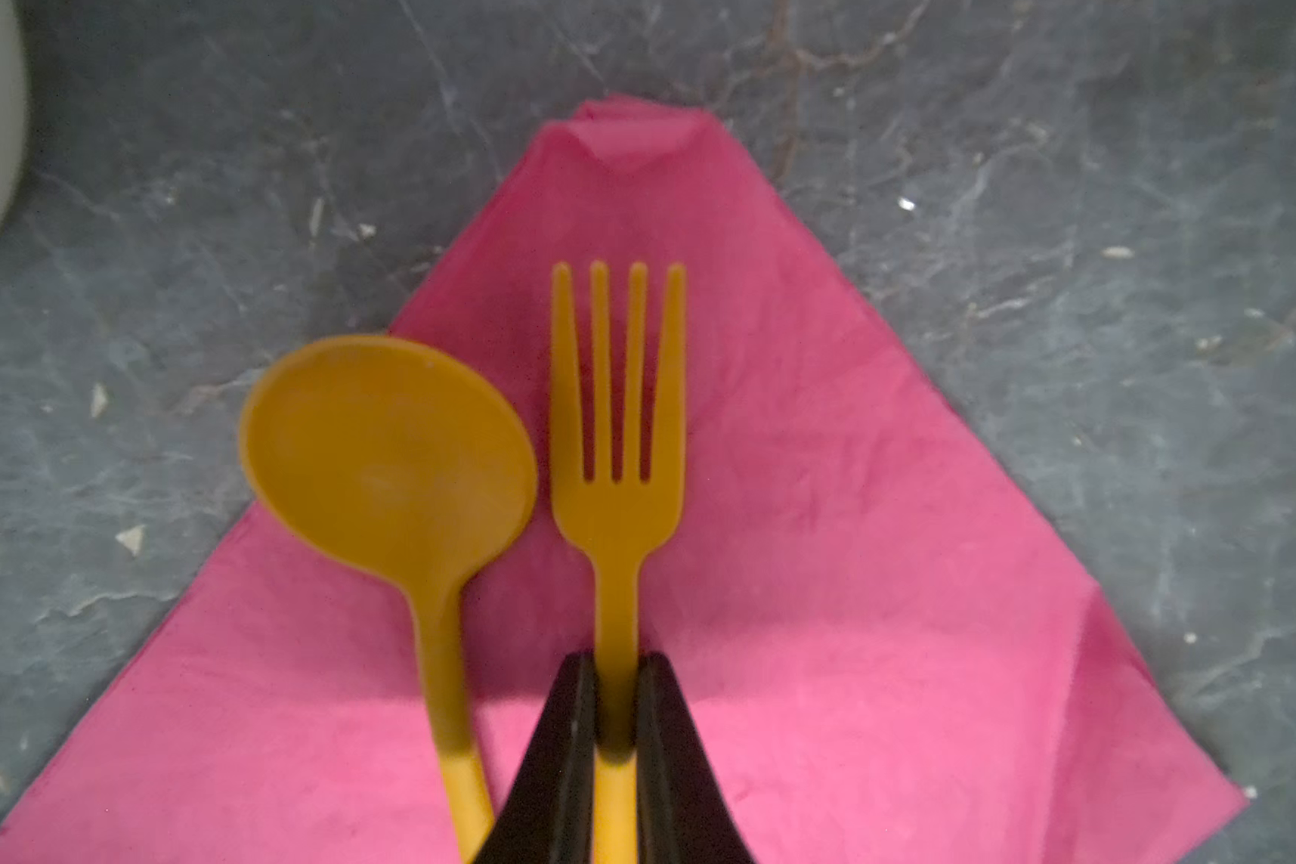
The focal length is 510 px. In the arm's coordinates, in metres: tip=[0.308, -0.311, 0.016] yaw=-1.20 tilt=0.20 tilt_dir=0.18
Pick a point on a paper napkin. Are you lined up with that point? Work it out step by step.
Paper napkin: pixel (858, 585)
Spot straight below the gripper: (607, 689)
Gap right in the picture ≈ 0.046 m
Gap up in the picture ≈ 0.017 m
Picture right, in the arm's axes = (cos(yaw), sin(yaw)) = (cos(-1.20), sin(-1.20)) = (0.362, -0.932)
Picture up, in the arm's axes = (-sin(yaw), cos(yaw)) = (0.932, 0.362)
Move = gap right × picture right + gap up × picture up = 0.046 × (0.362, -0.932) + 0.017 × (0.932, 0.362) = (0.032, -0.037) m
New position = tip + move = (0.308, -0.311) + (0.032, -0.037) = (0.340, -0.348) m
Length of the move = √(0.032² + (-0.037)²) = 0.049 m
Lined up (within 0.02 m)? 0.049 ≥ 0.02, so no
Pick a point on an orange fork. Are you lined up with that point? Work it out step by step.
Orange fork: pixel (617, 507)
Spot straight below the gripper: (607, 689)
Gap right in the picture ≈ 0.002 m
Gap up in the picture ≈ 0.035 m
Picture right, in the arm's axes = (cos(yaw), sin(yaw)) = (cos(-1.20), sin(-1.20)) = (0.362, -0.932)
Picture up, in the arm's axes = (-sin(yaw), cos(yaw)) = (0.932, 0.362)
Move = gap right × picture right + gap up × picture up = 0.002 × (0.362, -0.932) + 0.035 × (0.932, 0.362) = (0.033, 0.011) m
New position = tip + move = (0.308, -0.311) + (0.033, 0.011) = (0.341, -0.300) m
Length of the move = √(0.033² + 0.011²) = 0.035 m
Lined up (within 0.02 m)? 0.035 ≥ 0.02, so no
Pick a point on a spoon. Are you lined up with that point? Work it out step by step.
Spoon: pixel (388, 453)
Spot straight below the gripper: (607, 689)
Gap right in the picture ≈ -0.032 m
Gap up in the picture ≈ 0.047 m
Picture right, in the arm's axes = (cos(yaw), sin(yaw)) = (cos(-1.20), sin(-1.20)) = (0.362, -0.932)
Picture up, in the arm's axes = (-sin(yaw), cos(yaw)) = (0.932, 0.362)
Move = gap right × picture right + gap up × picture up = -0.032 × (0.362, -0.932) + 0.047 × (0.932, 0.362) = (0.032, 0.047) m
New position = tip + move = (0.308, -0.311) + (0.032, 0.047) = (0.340, -0.264) m
Length of the move = √(0.032² + 0.047²) = 0.057 m
Lined up (within 0.02 m)? 0.057 ≥ 0.02, so no
